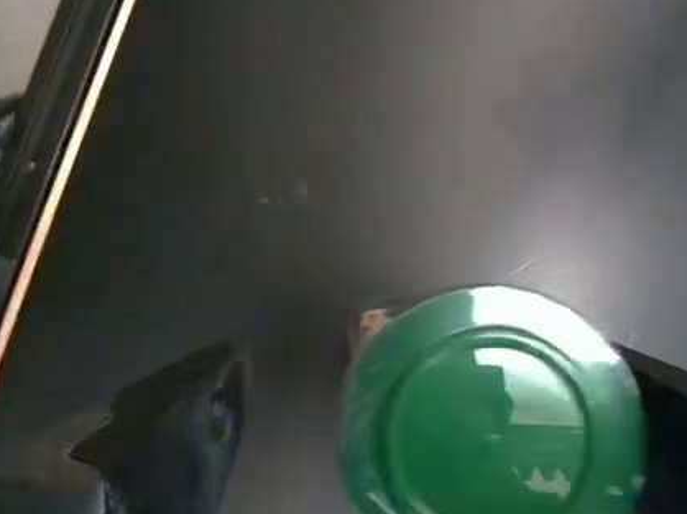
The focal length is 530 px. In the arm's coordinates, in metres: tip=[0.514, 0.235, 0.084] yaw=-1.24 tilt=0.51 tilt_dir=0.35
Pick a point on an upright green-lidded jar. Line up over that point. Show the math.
Upright green-lidded jar: pixel (493, 419)
Spot straight below the gripper: (416, 357)
Gap right in the picture ≈ 0.006 m
Gap up in the picture ≈ -0.007 m
Picture right, in the arm's axes = (cos(yaw), sin(yaw)) = (cos(-1.24), sin(-1.24)) = (0.325, -0.946)
Picture up, in the arm's axes = (-sin(yaw), cos(yaw)) = (0.946, 0.325)
Move = gap right × picture right + gap up × picture up = 0.006 × (0.325, -0.946) + (-0.007) × (0.946, 0.325) = (-0.005, -0.008) m
Goal = tip + move = (0.514, 0.235) + (-0.005, -0.008) = (0.509, 0.227) m
Distance to move = √((-0.005)² + (-0.008)²) = 0.009 m
Already lined up (within 0.02 m)? 0.009 < 0.02, so yes
